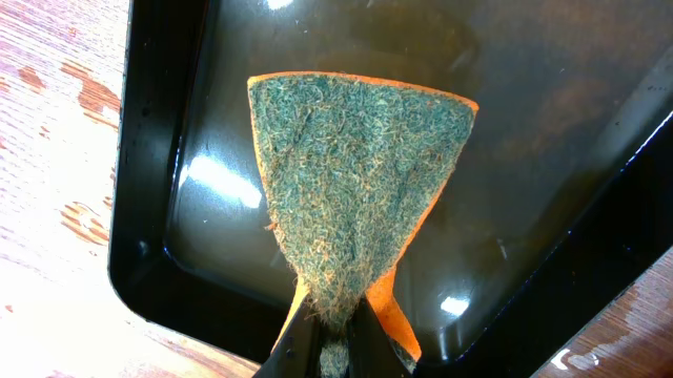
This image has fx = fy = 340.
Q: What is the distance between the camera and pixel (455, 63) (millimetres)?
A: 128 millimetres
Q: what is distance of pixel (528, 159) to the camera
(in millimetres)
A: 139 millimetres
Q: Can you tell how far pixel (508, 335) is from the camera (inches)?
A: 6.2 inches
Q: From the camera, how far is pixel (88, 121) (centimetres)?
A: 16.6 centimetres
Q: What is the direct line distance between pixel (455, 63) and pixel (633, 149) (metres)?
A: 0.077 metres
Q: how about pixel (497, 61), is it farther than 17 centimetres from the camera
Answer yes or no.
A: no
